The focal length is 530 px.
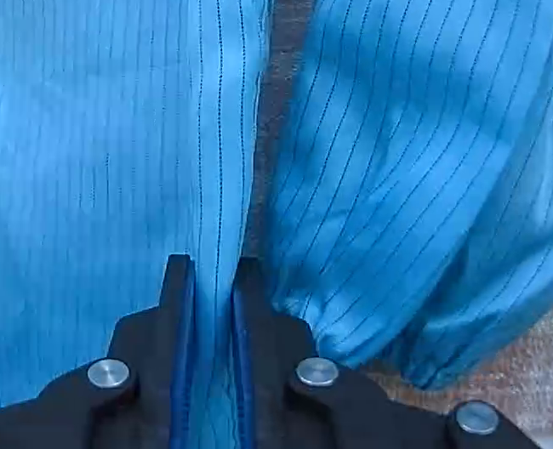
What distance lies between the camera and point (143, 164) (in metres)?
0.159

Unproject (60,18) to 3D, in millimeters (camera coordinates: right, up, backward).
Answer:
(-78, 74, -168)

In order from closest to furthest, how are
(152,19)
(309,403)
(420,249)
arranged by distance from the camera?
(309,403)
(420,249)
(152,19)

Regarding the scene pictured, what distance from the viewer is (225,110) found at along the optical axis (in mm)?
116

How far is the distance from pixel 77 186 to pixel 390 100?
104 mm

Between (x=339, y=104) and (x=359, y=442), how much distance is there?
82mm

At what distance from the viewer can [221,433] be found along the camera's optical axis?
0.385 feet

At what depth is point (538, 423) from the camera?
126 mm

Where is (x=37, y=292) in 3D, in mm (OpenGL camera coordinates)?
(-81, -26, -166)

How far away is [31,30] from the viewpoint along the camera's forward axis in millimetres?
171

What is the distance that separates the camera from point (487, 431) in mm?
71

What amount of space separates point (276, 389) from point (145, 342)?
0.026 m

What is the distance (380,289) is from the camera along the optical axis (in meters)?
0.120

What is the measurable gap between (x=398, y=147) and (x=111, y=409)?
3.26 inches

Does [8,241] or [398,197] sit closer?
[398,197]

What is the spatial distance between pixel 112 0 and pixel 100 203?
0.235 ft

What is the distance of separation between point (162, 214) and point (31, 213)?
50 mm

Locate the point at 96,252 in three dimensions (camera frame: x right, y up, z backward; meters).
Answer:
(-0.057, -0.010, -0.161)

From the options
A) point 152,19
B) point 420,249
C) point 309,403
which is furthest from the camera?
point 152,19

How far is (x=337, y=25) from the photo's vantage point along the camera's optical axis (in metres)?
0.123

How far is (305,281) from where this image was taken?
0.128 meters

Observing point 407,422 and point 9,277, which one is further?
point 9,277
